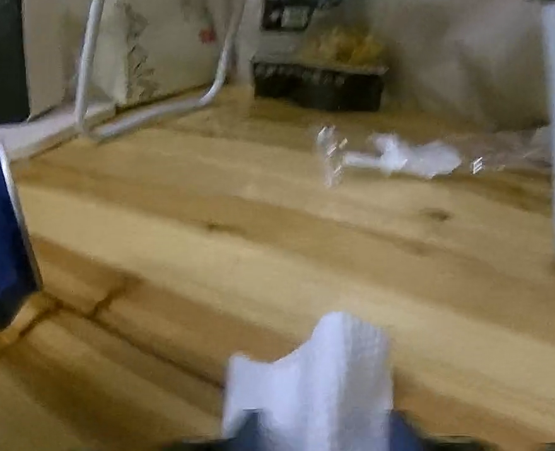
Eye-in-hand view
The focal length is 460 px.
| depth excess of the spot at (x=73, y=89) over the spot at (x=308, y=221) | 30.3cm |
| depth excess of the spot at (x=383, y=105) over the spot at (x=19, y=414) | 49.8cm |
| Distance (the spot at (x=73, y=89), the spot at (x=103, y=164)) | 26.3cm |
